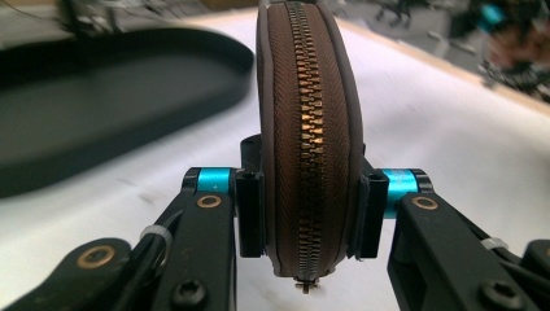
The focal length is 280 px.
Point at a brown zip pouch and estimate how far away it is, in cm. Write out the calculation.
Position in the image: (310, 110)
Opposite edges: (262, 148), (362, 143)
Span in pixels = sqrt((362 - 262)^2 + (148 - 143)^2) = 100 px
Actual span ≈ 2.9 cm
Depth = focal length * actual span / span in pixels = 280 * 2.9 / 100 = 8.1 cm
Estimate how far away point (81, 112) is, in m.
0.244
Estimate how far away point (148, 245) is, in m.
0.066
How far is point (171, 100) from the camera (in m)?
0.280
